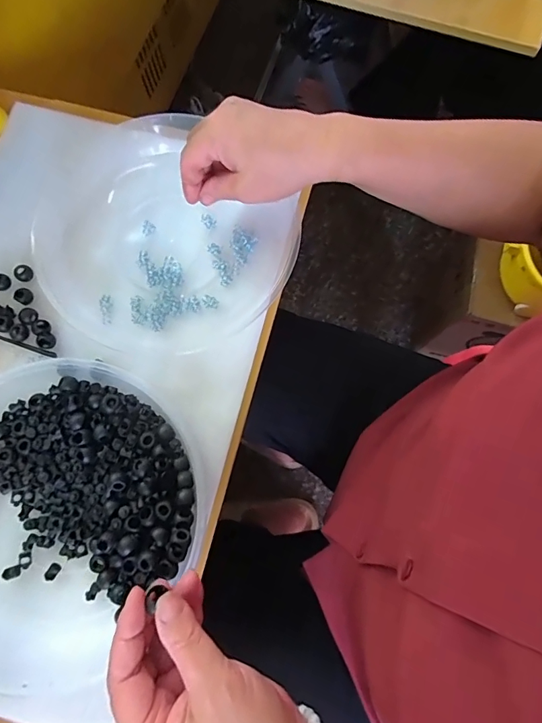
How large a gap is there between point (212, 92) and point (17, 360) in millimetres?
1026

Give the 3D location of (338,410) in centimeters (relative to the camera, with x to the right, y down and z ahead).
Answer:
(8.0, 5.6, 50.3)

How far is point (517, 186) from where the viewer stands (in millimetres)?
351

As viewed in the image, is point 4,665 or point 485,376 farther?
point 4,665

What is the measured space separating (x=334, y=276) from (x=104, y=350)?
29.15 inches

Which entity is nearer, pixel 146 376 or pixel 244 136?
pixel 244 136

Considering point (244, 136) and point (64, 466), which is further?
point (64, 466)

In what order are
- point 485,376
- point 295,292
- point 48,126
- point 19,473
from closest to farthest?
point 485,376 → point 19,473 → point 48,126 → point 295,292

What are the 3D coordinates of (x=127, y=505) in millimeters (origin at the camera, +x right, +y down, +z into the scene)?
(-113, 112, 341)

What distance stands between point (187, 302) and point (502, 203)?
0.291 m

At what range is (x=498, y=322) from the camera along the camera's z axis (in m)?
0.702

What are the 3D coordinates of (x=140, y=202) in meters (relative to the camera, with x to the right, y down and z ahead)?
(-0.129, -0.159, 0.420)

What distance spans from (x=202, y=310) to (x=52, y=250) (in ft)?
0.514

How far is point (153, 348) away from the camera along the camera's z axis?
0.383 m

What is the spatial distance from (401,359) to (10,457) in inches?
16.10

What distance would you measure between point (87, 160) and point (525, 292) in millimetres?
628

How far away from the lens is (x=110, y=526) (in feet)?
1.105

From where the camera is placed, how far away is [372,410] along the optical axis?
1.637 feet

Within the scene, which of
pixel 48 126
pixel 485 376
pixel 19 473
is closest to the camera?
pixel 485 376

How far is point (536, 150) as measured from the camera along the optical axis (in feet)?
1.090

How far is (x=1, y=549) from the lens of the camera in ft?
1.141

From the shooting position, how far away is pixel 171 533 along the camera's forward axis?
0.329 meters

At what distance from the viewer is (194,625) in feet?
0.831
